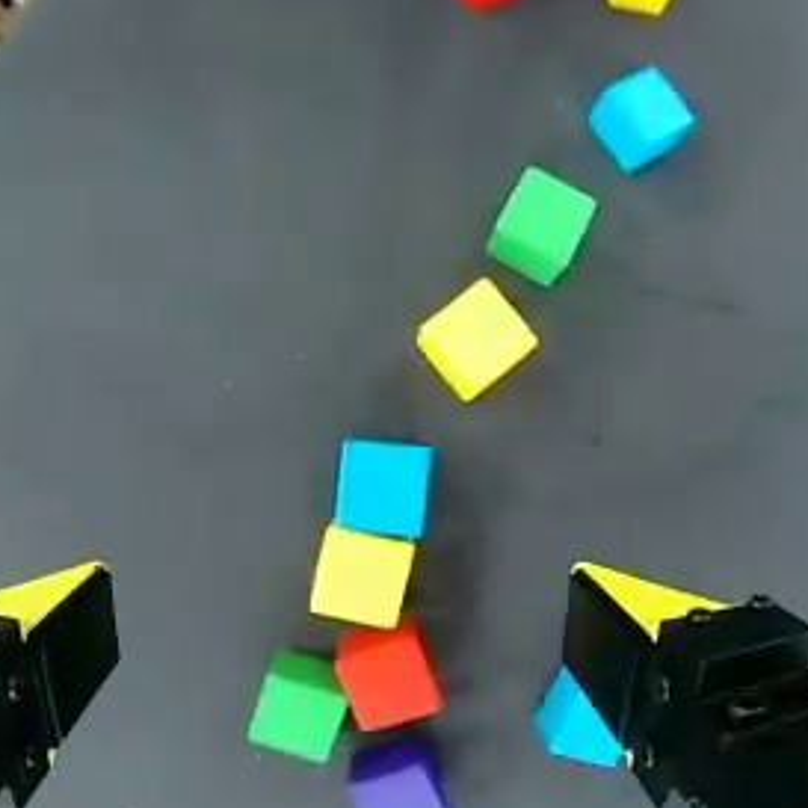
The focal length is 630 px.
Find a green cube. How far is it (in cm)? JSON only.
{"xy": [543, 220], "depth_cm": 21.7}
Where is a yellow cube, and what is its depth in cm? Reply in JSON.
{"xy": [477, 338], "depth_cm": 21.1}
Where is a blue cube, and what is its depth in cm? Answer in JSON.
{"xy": [643, 116], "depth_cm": 22.2}
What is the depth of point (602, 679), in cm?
8.9
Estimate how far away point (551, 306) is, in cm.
24.2
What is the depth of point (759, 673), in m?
0.064
